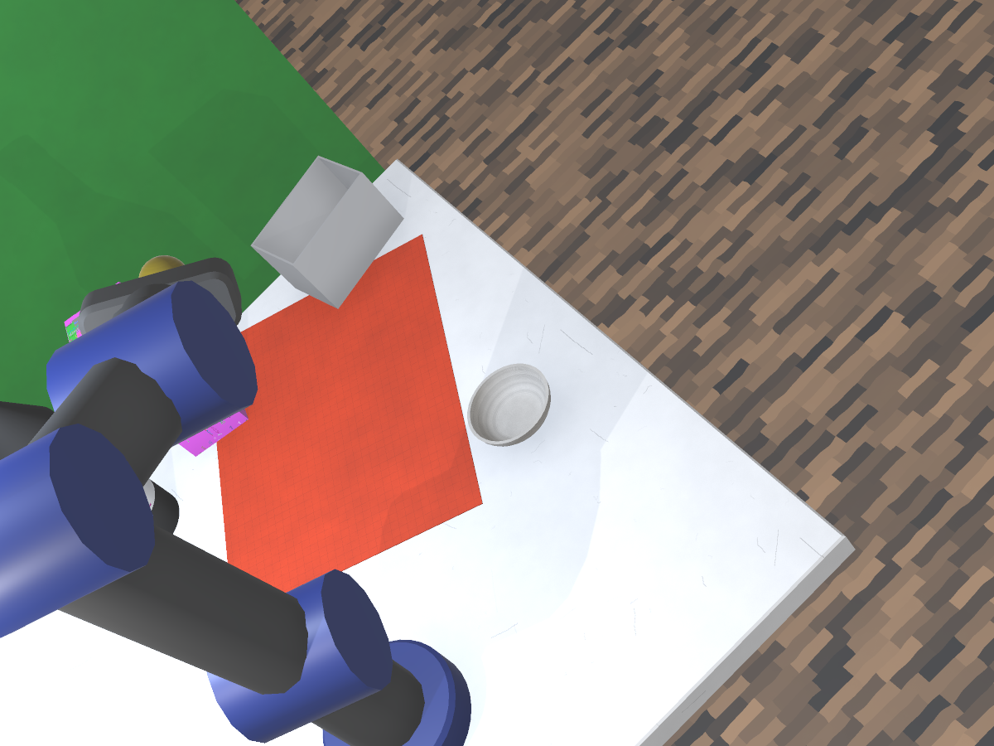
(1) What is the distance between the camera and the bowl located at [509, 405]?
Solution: about 1.45 metres
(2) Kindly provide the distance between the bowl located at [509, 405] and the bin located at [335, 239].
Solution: about 0.29 metres
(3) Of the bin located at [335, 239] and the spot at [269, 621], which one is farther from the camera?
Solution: the bin located at [335, 239]
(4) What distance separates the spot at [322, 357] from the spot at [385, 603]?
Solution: about 0.31 metres
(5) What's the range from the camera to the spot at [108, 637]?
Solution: about 1.55 metres
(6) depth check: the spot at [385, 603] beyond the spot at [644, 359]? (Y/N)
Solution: N
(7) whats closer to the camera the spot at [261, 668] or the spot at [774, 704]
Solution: the spot at [261, 668]
